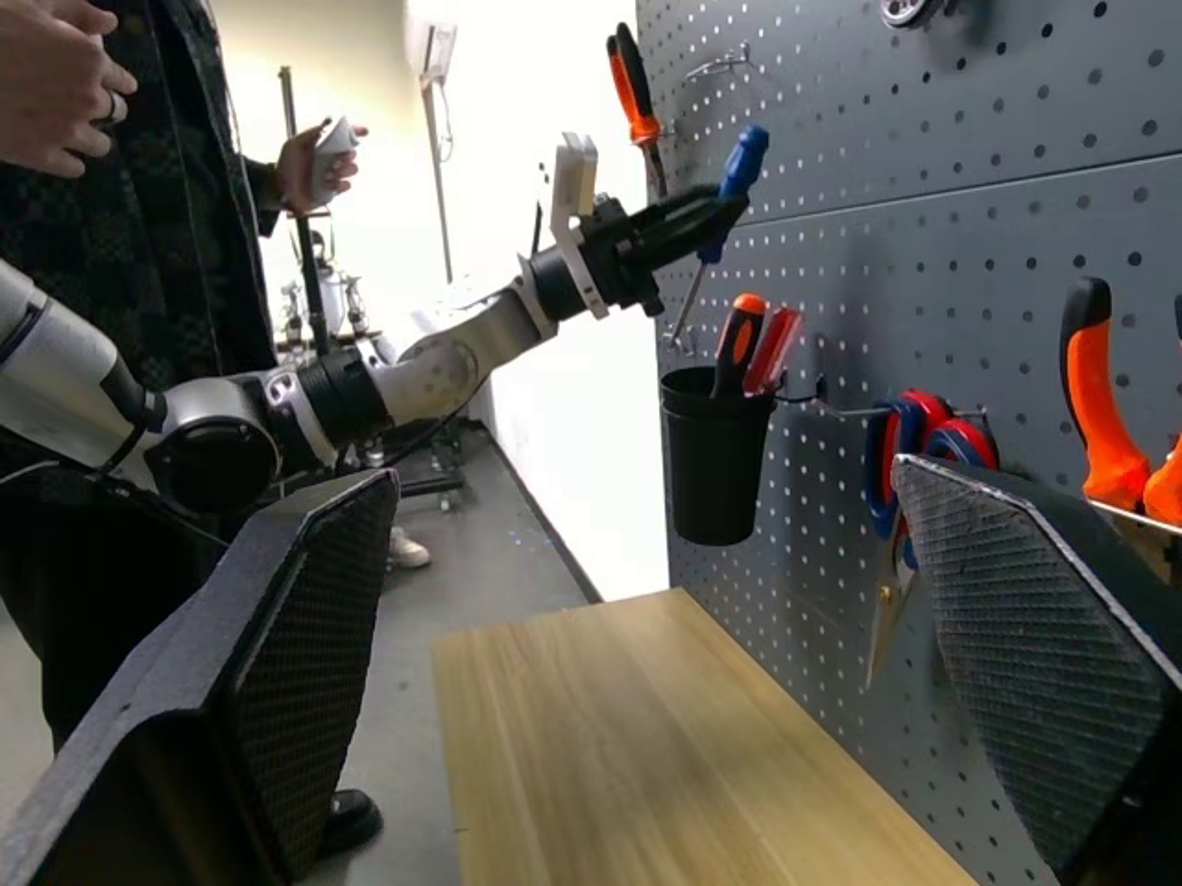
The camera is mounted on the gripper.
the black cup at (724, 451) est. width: 2.6 inches.
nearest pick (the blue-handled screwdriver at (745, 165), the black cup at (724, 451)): The blue-handled screwdriver.
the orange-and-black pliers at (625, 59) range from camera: 25.1 inches.
